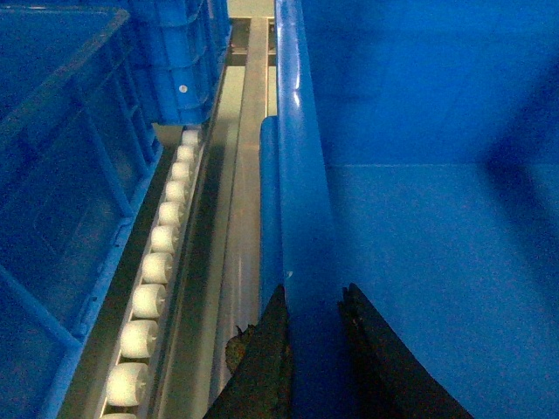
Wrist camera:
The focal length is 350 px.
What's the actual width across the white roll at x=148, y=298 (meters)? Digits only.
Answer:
0.026
